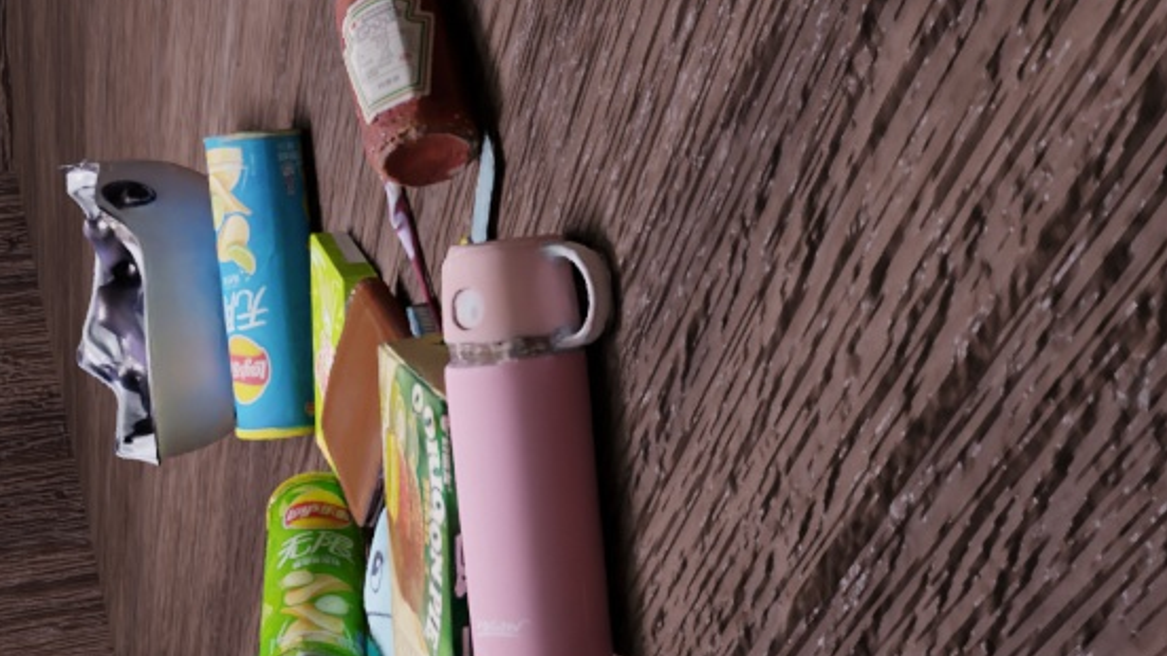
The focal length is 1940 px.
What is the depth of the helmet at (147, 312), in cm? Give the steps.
Edges: (126, 160), (159, 463)
True span across the line of sight ≈ 23.5 cm
Apparent span = √((159 − 126)² + (463 − 160)²) = 305 px
Depth = focal length × true span ÷ apparent span = 1940 × 23.5 ÷ 305 = 149.5 cm
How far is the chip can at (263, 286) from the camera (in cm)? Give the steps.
Edges: (252, 132), (285, 439)
True span across the line of sight ≈ 21.8 cm
Apparent span = √((285 − 252)² + (439 − 132)²) = 309 px
Depth = focal length × true span ÷ apparent span = 1940 × 21.8 ÷ 309 = 136.9 cm
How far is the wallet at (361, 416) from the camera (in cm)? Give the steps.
Edges: (390, 290), (347, 505)
True span across the line of sight ≈ 13.3 cm
Apparent span = √((390 − 347)² + (505 − 290)²) = 219 px
Depth = focal length × true span ÷ apparent span = 1940 × 13.3 ÷ 219 = 117.8 cm
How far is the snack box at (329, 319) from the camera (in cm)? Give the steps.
Edges: (324, 231), (327, 460)
True span across the line of sight ≈ 15.0 cm
Apparent span = √((327 − 324)² + (460 − 231)²) = 229 px
Depth = focal length × true span ÷ apparent span = 1940 × 15.0 ÷ 229 = 127.1 cm
